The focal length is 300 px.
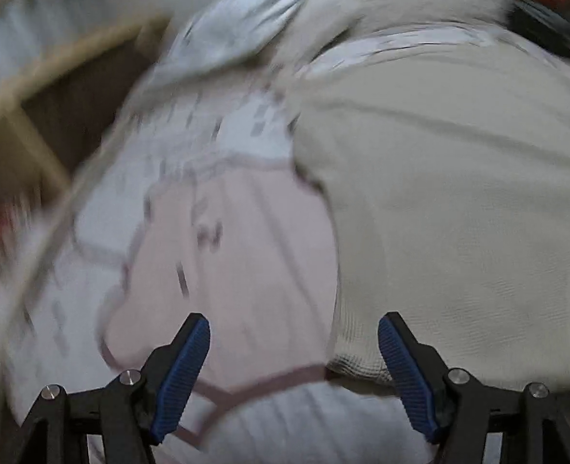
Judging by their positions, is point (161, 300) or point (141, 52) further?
point (141, 52)

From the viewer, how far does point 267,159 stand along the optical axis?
387 millimetres

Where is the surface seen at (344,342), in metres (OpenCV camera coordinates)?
(0.037, 0.069, 0.173)

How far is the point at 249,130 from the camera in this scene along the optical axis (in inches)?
19.00

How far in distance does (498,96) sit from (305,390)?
46.4 cm

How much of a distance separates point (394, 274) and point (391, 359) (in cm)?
11.7

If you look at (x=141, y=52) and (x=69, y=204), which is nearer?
(x=69, y=204)

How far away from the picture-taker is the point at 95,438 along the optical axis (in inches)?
5.11

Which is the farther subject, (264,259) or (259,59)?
(259,59)

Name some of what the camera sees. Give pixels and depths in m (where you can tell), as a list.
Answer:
- white crumpled garment [246, 16]: 0.608 m
- wooden shelf [5, 113]

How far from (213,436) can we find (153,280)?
0.170m

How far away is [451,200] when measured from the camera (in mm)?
235

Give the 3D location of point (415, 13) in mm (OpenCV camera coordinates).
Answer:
(387, -664, 652)

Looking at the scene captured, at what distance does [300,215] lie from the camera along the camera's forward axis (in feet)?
0.919

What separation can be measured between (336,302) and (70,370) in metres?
0.274

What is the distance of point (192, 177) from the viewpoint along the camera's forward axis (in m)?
0.414

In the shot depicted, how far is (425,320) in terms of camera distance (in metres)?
0.167

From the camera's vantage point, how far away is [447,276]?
18.4cm
